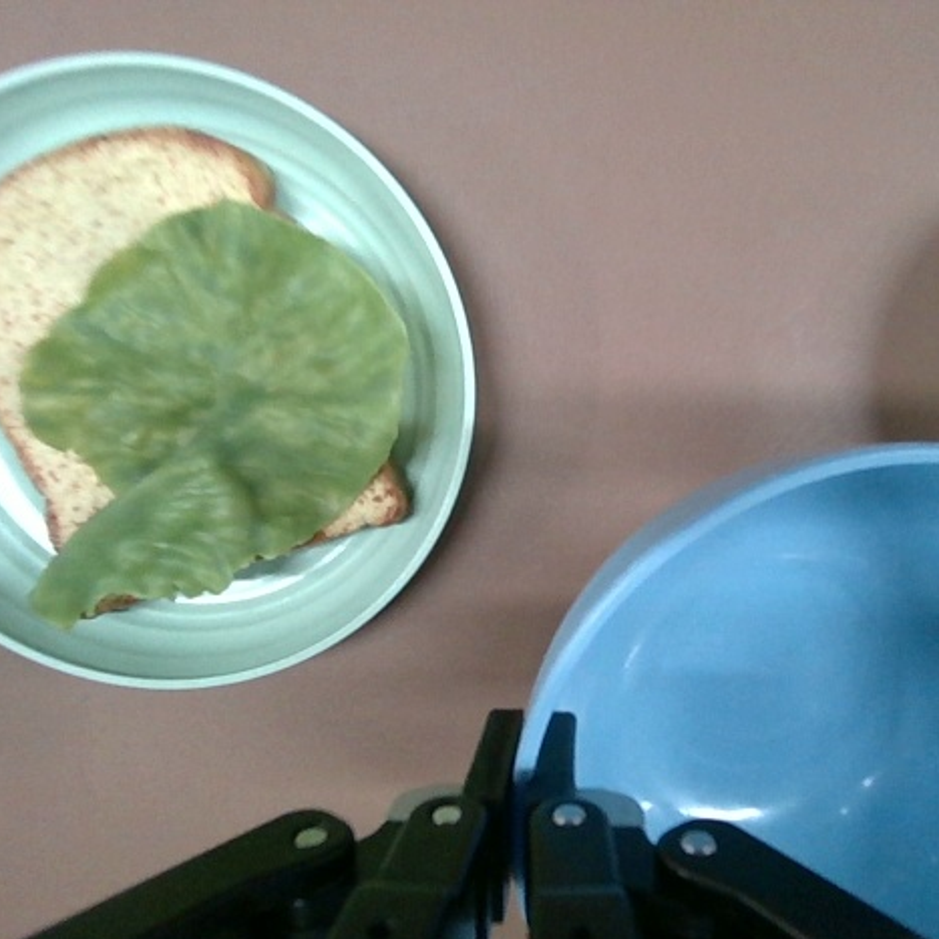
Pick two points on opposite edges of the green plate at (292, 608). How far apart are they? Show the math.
Real size ≈ 19.8 cm
Edge pixels: (201, 63), (201, 684)
Size in pixels = 684 − 63 = 621 px
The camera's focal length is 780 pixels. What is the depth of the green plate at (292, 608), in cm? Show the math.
Distance = focal length × real size ÷ size in pixels = 780 × 19.8 ÷ 621 = 24.9 cm
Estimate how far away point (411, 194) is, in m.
0.270
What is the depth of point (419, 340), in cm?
26.3
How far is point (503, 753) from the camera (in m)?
0.142
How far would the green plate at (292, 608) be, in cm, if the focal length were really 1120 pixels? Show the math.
Distance = focal length × real size ÷ size in pixels = 1120 × 19.8 ÷ 621 = 35.7 cm
